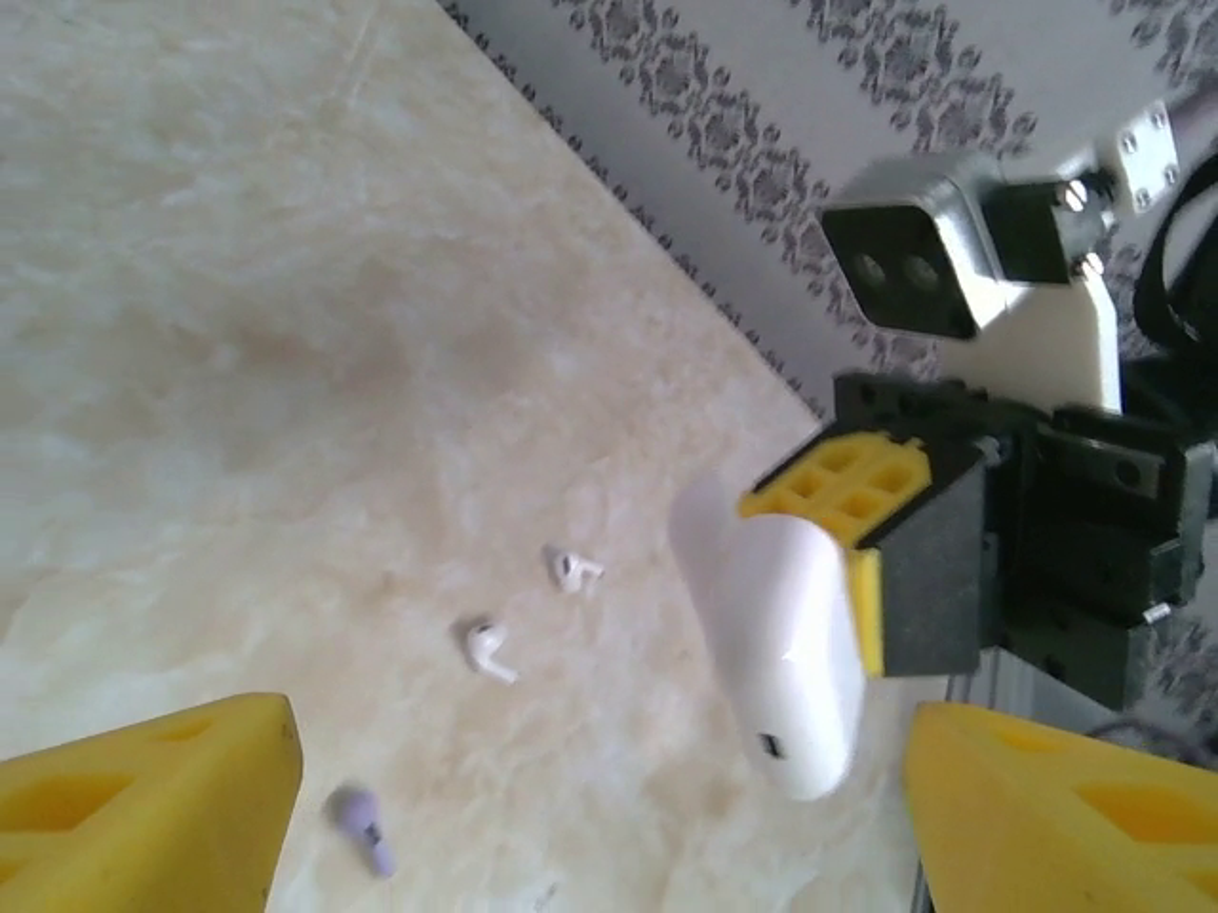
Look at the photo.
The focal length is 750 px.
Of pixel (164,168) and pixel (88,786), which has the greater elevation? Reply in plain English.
Pixel (88,786) is higher.
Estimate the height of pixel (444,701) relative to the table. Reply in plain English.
It's 0.0 centimetres up.
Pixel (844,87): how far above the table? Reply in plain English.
Its height is 16.1 centimetres.
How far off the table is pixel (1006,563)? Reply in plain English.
Its height is 23.5 centimetres.
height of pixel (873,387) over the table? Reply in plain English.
Its height is 22.1 centimetres.
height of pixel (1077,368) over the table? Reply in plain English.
Its height is 27.0 centimetres.
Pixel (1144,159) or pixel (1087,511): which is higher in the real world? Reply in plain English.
It's pixel (1144,159).
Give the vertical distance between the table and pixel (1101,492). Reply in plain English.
Its height is 26.2 centimetres.
